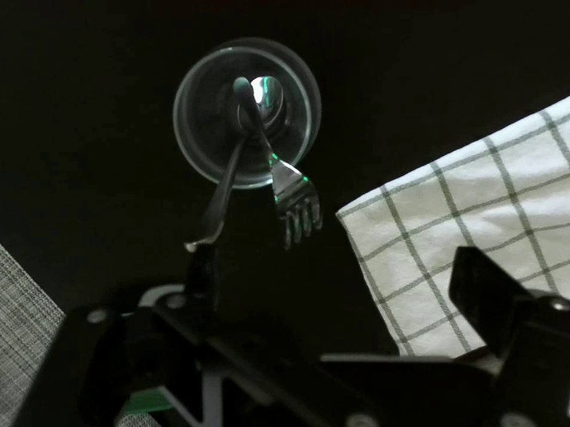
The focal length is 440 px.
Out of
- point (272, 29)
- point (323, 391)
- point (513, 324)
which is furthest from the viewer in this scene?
point (272, 29)

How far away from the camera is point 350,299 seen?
1.201ft

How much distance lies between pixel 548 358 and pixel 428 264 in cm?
25.6

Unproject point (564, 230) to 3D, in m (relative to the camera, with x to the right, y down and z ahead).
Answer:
(0.198, 0.012, 0.326)

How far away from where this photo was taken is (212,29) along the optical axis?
0.306m

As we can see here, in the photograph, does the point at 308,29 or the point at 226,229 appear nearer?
the point at 308,29

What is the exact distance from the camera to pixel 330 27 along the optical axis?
1.002ft

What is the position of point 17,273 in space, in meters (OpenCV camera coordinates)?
(-0.232, 0.052, 0.361)

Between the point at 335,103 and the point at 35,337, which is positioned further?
the point at 35,337

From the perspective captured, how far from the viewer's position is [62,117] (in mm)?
324

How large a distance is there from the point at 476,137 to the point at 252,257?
19.1 cm

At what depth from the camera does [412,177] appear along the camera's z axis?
329 mm

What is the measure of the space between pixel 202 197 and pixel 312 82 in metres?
0.120

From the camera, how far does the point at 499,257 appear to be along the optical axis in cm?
33.9

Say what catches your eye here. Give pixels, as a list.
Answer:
- clear glass cup (193,119)
- fork (294,193)

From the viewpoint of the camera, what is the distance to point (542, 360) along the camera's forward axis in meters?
0.091

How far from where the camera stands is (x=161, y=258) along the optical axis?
35.8 cm

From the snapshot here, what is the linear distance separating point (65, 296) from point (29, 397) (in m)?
0.325
